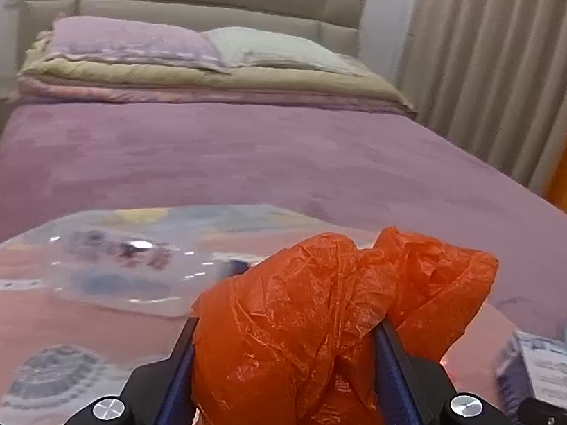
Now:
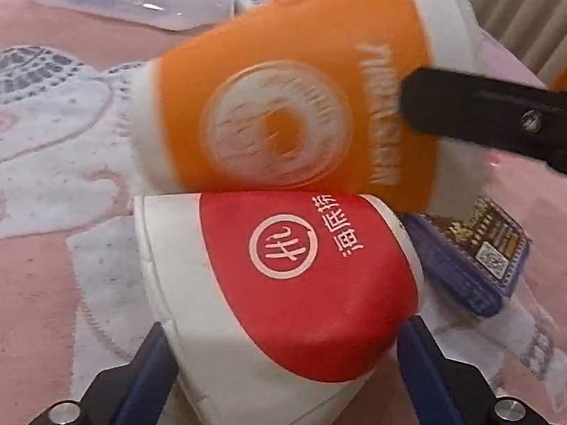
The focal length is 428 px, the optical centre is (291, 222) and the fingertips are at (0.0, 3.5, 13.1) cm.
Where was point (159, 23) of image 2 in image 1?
[160, 311]
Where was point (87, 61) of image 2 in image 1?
[109, 359]
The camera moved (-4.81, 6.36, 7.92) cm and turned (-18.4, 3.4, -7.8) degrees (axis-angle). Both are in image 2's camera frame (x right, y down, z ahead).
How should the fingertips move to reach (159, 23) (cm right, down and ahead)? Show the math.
Same point in image 1: (160, 311)
Lens distortion: too large to triangulate
Estimated depth ≈ 20.3 cm
Right of the camera ≈ -7.1 cm
Down from the camera ≈ -10.6 cm
From the fingertips = (right, down, depth) - fingertips = (-7.1, -10.6, 20.3) - (0.0, 3.5, 13.1) = (-7.1, -14.1, 7.2) cm
Between the fingers? no
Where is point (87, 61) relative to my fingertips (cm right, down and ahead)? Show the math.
Same point in image 1: (109, 359)
Lens distortion: too large to triangulate
Estimated depth ≈ 16.7 cm
Right of the camera ≈ -9.2 cm
Down from the camera ≈ -7.3 cm
From the fingertips = (right, down, depth) - fingertips = (-9.2, -7.3, 16.7) - (0.0, 3.5, 13.1) = (-9.2, -10.8, 3.6) cm
Between the fingers? no
